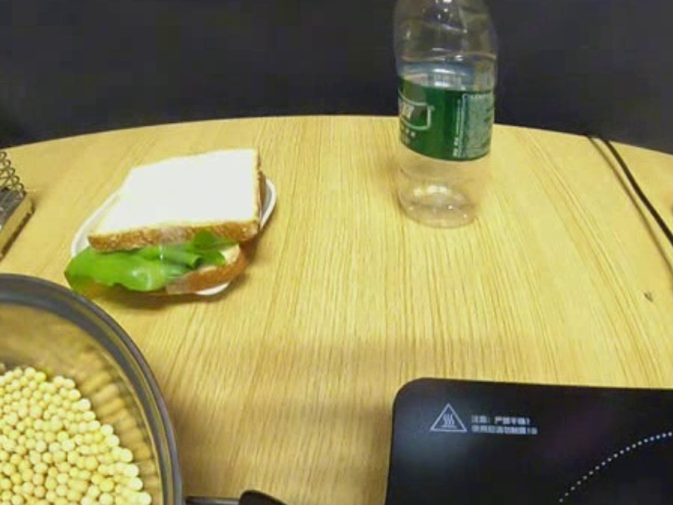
Input: Is the surface at (x=33, y=253) in excess of 200 millimeters from the lens? True or false?
Output: true
Input: The surface at (x=176, y=125) closer than the surface at (x=74, y=447)? True or false?
Output: false
Input: For this image, determine the depth of the surface at (x=434, y=388). Give it in mm.
Output: About 195 millimeters.
